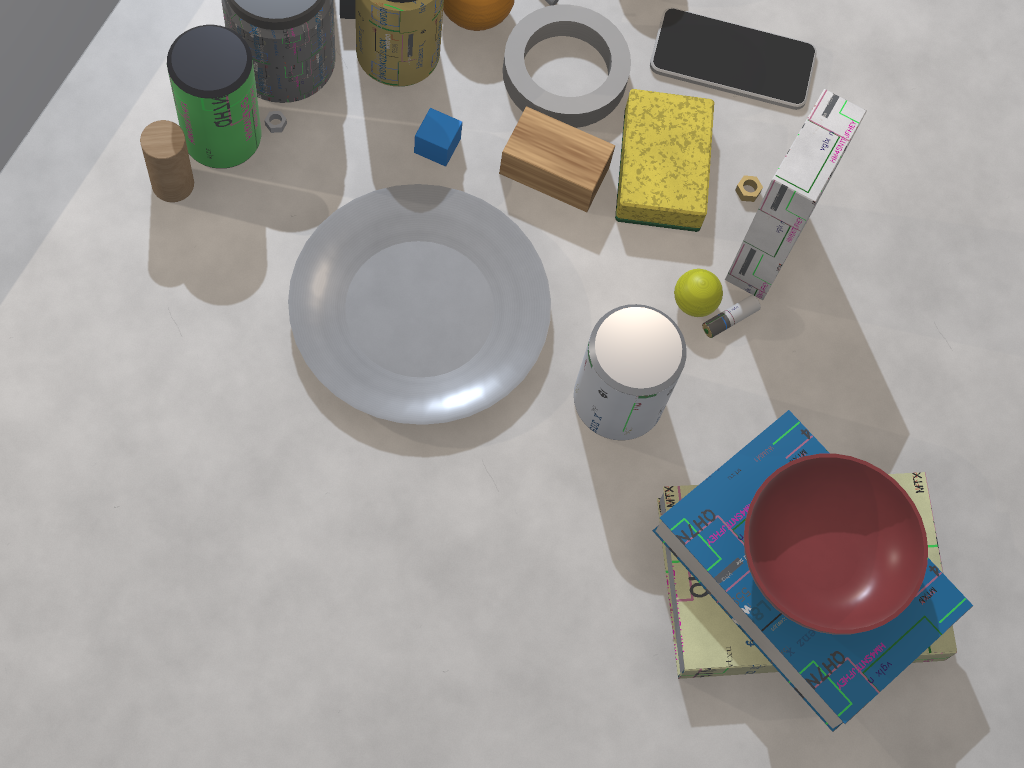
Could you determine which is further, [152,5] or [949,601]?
[152,5]

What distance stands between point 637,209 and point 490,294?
0.14 metres

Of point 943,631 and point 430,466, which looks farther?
point 430,466

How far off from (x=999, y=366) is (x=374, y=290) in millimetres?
522

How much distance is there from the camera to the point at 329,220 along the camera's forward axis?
1.37 meters

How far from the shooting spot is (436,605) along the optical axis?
1278mm

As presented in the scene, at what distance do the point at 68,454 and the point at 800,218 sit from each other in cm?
59.1

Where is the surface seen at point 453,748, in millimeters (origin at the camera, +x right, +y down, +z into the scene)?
(-43, 271, 1241)

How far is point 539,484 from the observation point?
132.0cm

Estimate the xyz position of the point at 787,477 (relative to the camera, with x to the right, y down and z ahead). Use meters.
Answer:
(0.204, 0.069, 1.239)

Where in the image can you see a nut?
(750,182)

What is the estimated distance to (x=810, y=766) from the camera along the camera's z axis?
1.26 m

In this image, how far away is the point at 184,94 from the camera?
129.3cm

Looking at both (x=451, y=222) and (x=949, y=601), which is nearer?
(x=949, y=601)

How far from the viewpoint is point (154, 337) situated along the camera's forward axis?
1339mm

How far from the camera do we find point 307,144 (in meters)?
1.41

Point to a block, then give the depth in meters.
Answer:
(556, 159), 1.381 meters

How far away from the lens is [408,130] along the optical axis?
142.5cm

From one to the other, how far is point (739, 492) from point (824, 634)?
12.2 centimetres
